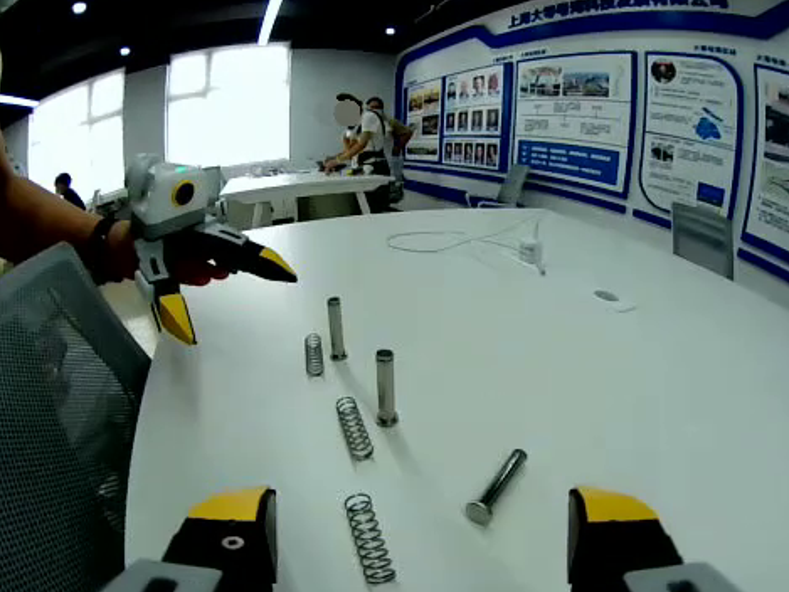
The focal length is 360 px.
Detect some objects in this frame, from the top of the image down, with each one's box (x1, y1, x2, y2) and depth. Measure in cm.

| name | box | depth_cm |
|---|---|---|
| blue white poster | [513, 52, 634, 195] | 209.4 |
| blue white poster | [442, 64, 506, 170] | 312.0 |
| blue white poster | [405, 79, 441, 161] | 374.9 |
| gray mesh chair | [466, 163, 528, 209] | 260.5 |
| gray mesh chair | [671, 202, 733, 279] | 107.2 |
| white power adapter | [518, 239, 545, 276] | 58.8 |
| metal pin | [328, 296, 347, 360] | 31.7 |
| metal spring | [304, 333, 325, 377] | 31.7 |
| metal pin | [375, 350, 399, 427] | 24.4 |
| metal spring | [336, 397, 373, 461] | 22.8 |
| metal pin | [464, 449, 527, 526] | 17.3 |
| metal spring | [343, 493, 395, 585] | 15.1 |

